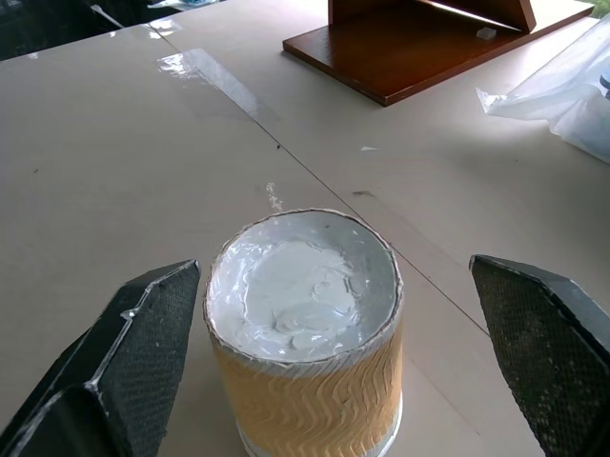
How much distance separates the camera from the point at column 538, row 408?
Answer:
7.2 cm.
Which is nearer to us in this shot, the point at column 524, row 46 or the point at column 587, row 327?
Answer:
The point at column 587, row 327.
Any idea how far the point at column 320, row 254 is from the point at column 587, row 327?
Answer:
6.7 cm.
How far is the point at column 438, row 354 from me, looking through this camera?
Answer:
16.5 cm.
